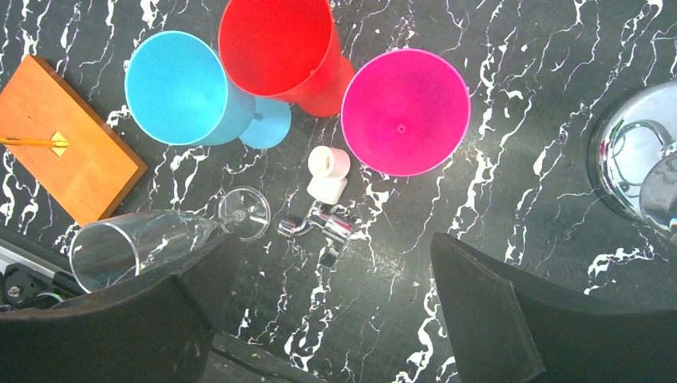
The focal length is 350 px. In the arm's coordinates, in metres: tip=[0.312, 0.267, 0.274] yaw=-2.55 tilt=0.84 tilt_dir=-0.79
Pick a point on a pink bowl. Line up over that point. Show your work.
Pink bowl: pixel (405, 109)
Going straight down, the gripper lands at: (379, 199)
Gap right in the picture ≈ 0.030 m
Gap up in the picture ≈ 0.087 m
Picture right, in the arm's axes = (cos(yaw), sin(yaw)) = (cos(-2.55), sin(-2.55)) = (-0.830, -0.558)
Picture up, in the arm's axes = (-sin(yaw), cos(yaw)) = (0.558, -0.830)
Move = gap right × picture right + gap up × picture up = 0.030 × (-0.830, -0.558) + 0.087 × (0.558, -0.830) = (0.024, -0.089) m
New position = tip + move = (0.312, 0.267) + (0.024, -0.089) = (0.336, 0.178) m
Distance to move = √(0.024² + (-0.089)²) = 0.092 m
Already lined up (within 0.02 m)? 0.092 ≥ 0.02, so no
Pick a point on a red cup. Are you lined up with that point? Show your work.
Red cup: pixel (285, 64)
Going straight down, the gripper lands at: (379, 199)
Gap right in the picture ≈ -0.076 m
Gap up in the picture ≈ 0.128 m
Picture right, in the arm's axes = (cos(yaw), sin(yaw)) = (cos(-2.55), sin(-2.55)) = (-0.830, -0.558)
Picture up, in the arm's axes = (-sin(yaw), cos(yaw)) = (0.558, -0.830)
Move = gap right × picture right + gap up × picture up = -0.076 × (-0.830, -0.558) + 0.128 × (0.558, -0.830) = (0.135, -0.064) m
New position = tip + move = (0.312, 0.267) + (0.135, -0.064) = (0.447, 0.203) m
Distance to move = √(0.135² + (-0.064)²) = 0.149 m
Lined up (within 0.02 m)? 0.149 ≥ 0.02, so no
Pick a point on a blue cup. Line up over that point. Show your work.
Blue cup: pixel (191, 109)
Going straight down, the gripper lands at: (379, 199)
Gap right in the picture ≈ -0.161 m
Gap up in the picture ≈ 0.089 m
Picture right, in the arm's axes = (cos(yaw), sin(yaw)) = (cos(-2.55), sin(-2.55)) = (-0.830, -0.558)
Picture up, in the arm's axes = (-sin(yaw), cos(yaw)) = (0.558, -0.830)
Move = gap right × picture right + gap up × picture up = -0.161 × (-0.830, -0.558) + 0.089 × (0.558, -0.830) = (0.183, 0.016) m
New position = tip + move = (0.312, 0.267) + (0.183, 0.016) = (0.495, 0.283) m
Distance to move = √(0.183² + 0.016²) = 0.184 m
Already lined up (within 0.02 m)? 0.184 ≥ 0.02, so no
